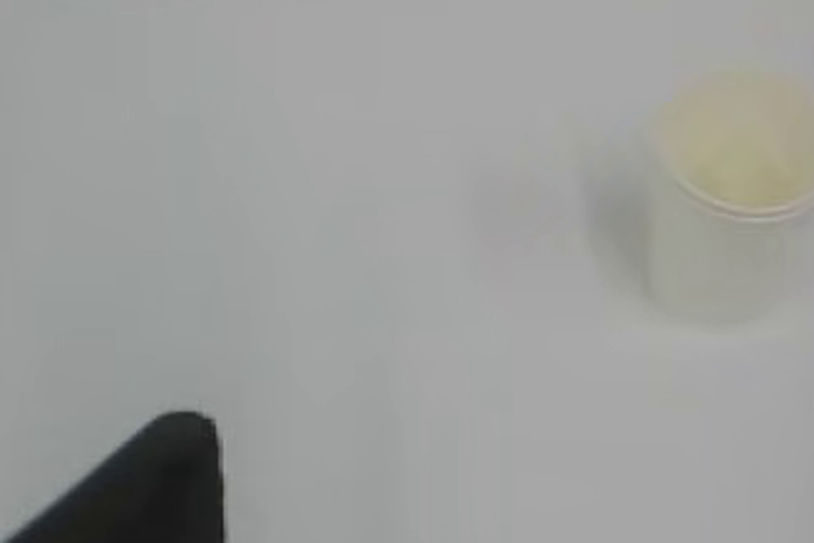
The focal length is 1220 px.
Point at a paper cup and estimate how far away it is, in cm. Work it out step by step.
Location: (743, 145)
Endpoints: (737, 321), (744, 71)
Apparent span = √((744 − 737)² + (321 − 71)²) = 250 px
Physical span ≈ 9.8 cm
Depth = focal length × physical span / apparent span = 1220 × 9.8 / 250 = 47.8 cm
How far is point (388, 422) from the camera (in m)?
0.448
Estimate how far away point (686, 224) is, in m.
0.438
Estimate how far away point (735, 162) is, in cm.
45.7
